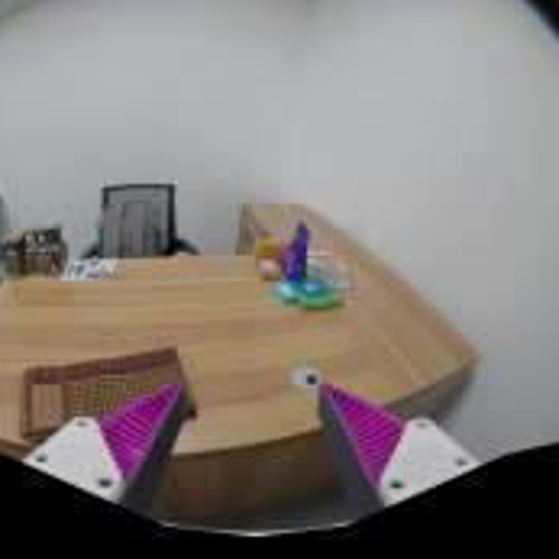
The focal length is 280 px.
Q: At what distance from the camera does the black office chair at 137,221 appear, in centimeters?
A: 122.1 cm
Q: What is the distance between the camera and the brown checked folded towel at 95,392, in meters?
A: 0.420 m
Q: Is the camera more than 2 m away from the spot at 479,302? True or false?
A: False
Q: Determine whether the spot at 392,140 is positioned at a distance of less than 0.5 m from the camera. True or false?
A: False
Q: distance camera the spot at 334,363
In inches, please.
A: 26.0 in
